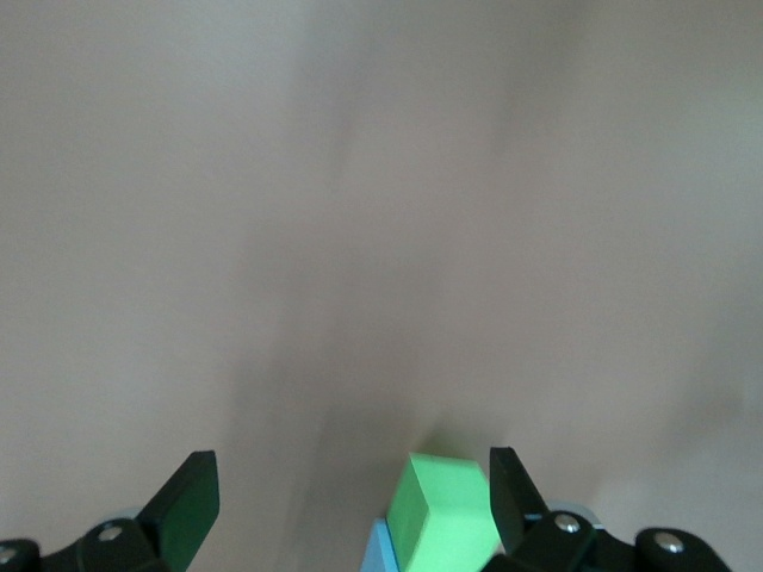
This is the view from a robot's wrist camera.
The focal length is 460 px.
Please estimate the fingertips' distance from the green block.
1) 0.17 meters
2) 0.11 meters
3) 0.07 meters
-> 1) 0.17 meters
